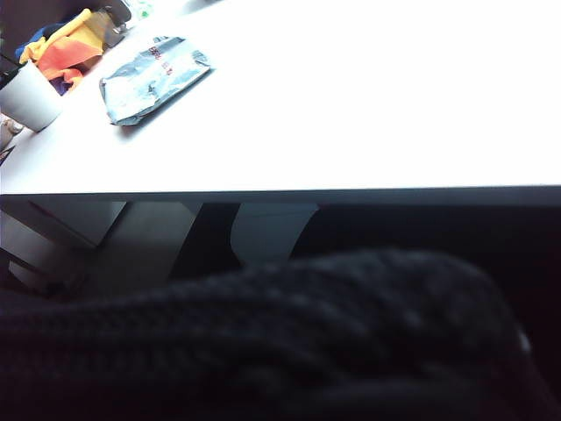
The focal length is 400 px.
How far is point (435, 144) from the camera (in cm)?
36.9
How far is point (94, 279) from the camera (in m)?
2.290
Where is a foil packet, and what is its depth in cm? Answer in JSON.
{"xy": [153, 77], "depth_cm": 80.1}
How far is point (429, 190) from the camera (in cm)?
34.2
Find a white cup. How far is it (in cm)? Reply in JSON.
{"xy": [31, 96], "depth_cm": 113.6}
